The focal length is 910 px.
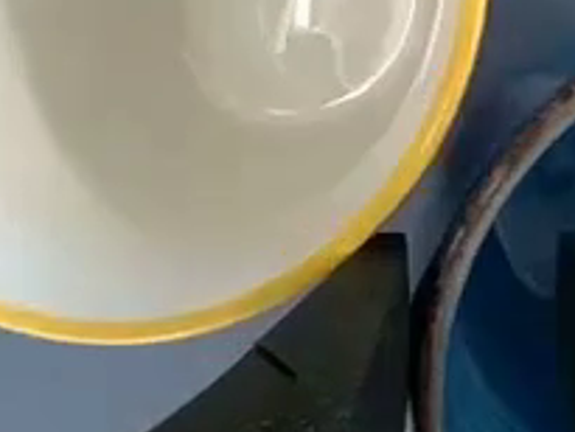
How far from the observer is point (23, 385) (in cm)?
24.5

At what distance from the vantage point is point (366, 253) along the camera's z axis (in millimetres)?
99

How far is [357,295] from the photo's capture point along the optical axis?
0.087 m

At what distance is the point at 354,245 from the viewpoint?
0.095 m

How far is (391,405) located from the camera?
8.6 cm

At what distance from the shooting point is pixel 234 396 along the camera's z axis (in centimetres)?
6.9
